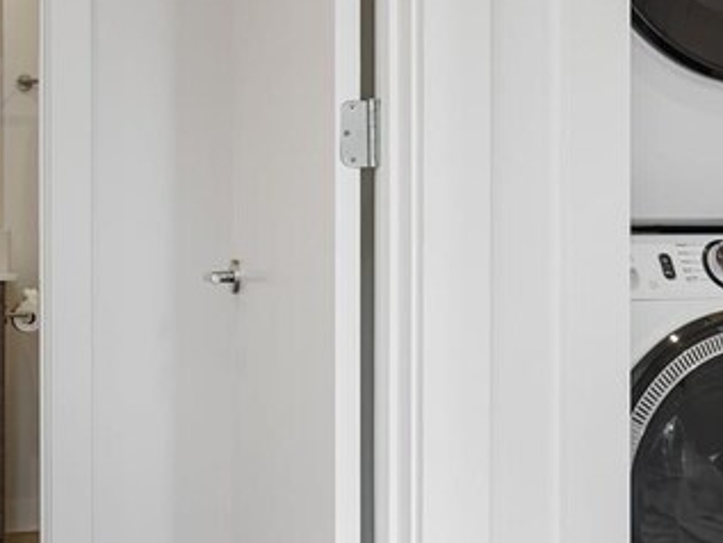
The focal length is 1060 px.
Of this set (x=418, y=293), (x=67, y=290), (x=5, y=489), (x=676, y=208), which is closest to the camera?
(x=418, y=293)

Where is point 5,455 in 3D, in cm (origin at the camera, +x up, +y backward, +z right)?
(-62, -358, -120)

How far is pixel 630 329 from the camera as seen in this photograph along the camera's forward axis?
1576 millimetres

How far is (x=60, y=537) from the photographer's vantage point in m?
2.45

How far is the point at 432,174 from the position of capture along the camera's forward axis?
55.6 inches

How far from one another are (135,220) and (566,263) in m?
1.35

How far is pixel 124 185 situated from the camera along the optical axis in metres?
2.52

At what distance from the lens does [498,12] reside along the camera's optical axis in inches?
56.7

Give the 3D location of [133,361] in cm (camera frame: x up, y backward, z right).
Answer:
(-22, -254, -55)

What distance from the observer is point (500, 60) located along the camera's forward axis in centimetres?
144

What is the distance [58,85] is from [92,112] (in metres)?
0.10

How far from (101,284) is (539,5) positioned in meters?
1.41

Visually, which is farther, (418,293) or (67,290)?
(67,290)

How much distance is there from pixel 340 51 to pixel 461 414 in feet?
1.71

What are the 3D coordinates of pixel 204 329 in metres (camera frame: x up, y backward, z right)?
(-0.14, -2.60, -0.39)

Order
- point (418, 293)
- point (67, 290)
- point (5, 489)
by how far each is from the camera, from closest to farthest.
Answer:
point (418, 293) < point (67, 290) < point (5, 489)

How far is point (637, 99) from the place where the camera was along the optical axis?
1666 mm

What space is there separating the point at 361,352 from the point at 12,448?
105 inches

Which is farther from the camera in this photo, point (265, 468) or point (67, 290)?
point (67, 290)

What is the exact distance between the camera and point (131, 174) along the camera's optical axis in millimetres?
2524

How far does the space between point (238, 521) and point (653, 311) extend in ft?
3.13

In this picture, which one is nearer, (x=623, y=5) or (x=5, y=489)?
(x=623, y=5)

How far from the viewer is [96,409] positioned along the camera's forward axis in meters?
2.51
